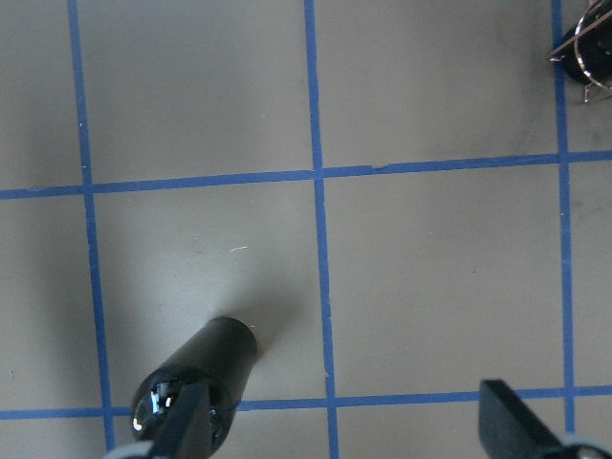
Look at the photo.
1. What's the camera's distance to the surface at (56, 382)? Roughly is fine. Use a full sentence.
In camera coordinates, the surface at (56, 382) has a depth of 47cm.
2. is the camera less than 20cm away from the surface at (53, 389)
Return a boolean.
False
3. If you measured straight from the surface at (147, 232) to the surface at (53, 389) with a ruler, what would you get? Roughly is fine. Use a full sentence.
The real-world distance between the surface at (147, 232) and the surface at (53, 389) is approximately 20cm.
